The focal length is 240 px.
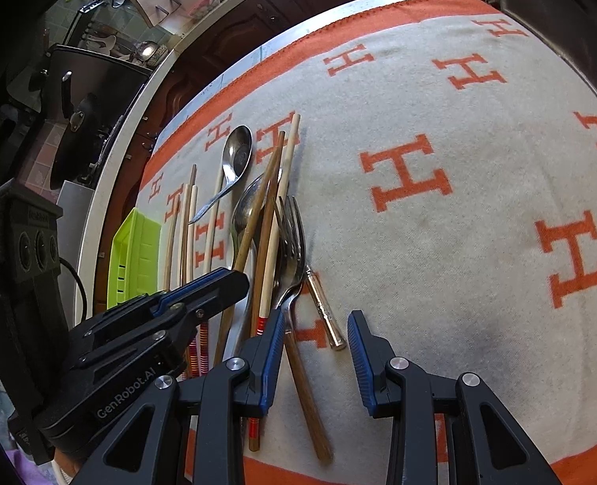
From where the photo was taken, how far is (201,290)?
0.12 metres

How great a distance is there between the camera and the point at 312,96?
194 millimetres

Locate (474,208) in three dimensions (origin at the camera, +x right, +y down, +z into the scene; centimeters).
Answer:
(9.2, -2.0, 10.3)

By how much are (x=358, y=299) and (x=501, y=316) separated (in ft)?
0.26

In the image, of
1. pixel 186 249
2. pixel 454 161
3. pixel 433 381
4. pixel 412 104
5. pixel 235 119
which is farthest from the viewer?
pixel 235 119

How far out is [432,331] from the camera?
101 millimetres

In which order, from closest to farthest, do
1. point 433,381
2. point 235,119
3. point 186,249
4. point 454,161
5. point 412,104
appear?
1. point 433,381
2. point 454,161
3. point 412,104
4. point 186,249
5. point 235,119

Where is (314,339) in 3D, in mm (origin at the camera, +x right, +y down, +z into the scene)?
(9, 57, 136)

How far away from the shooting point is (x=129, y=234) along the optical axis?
0.32 meters

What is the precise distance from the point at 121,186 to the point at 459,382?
62.3cm

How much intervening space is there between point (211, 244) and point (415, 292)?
17.4 centimetres

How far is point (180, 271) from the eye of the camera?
231 mm

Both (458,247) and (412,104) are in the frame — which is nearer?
(458,247)

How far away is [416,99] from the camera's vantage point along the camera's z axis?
13.6cm

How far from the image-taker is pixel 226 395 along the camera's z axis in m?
0.06

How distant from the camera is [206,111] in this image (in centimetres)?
32.9

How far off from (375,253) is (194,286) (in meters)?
0.10

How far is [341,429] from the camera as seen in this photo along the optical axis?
0.360 ft

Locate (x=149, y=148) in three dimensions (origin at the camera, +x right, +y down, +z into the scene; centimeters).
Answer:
(-38.8, -24.8, 51.0)

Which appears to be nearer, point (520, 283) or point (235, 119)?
point (520, 283)

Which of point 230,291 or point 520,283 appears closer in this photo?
point 520,283

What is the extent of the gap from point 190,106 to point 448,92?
18.36 inches

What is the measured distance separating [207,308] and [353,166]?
0.405 feet
